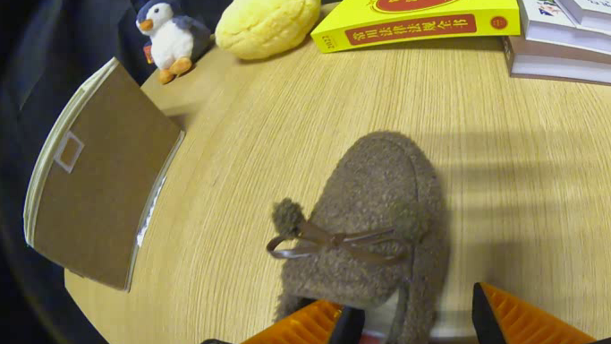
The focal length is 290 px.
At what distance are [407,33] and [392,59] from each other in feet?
0.13

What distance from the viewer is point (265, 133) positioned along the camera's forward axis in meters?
0.34

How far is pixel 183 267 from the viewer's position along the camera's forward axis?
289mm

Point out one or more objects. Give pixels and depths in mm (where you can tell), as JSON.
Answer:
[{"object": "storage box", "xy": [97, 174]}, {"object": "penguin toy", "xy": [169, 37]}, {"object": "table", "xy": [599, 213], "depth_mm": 135}, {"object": "yellow bun", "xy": [269, 20], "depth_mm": 361}, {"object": "fuzzy brown shoe", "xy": [366, 232], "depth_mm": 149}]

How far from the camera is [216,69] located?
1.644 feet

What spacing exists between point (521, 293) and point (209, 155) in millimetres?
365

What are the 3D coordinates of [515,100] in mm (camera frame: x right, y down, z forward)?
(190, -80, 215)

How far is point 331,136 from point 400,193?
0.469ft

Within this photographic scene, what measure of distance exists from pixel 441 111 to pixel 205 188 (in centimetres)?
27.4

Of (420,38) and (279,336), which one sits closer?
(279,336)

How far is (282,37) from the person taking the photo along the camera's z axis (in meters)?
0.38

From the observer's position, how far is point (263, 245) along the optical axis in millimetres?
256

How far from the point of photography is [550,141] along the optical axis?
0.18m

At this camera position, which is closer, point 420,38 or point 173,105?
point 420,38

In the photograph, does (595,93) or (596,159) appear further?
(595,93)

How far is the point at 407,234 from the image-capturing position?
5.68 inches

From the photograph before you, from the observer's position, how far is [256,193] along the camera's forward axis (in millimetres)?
292

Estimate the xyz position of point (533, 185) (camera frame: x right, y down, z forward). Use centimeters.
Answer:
(17.1, 1.3, 17.4)
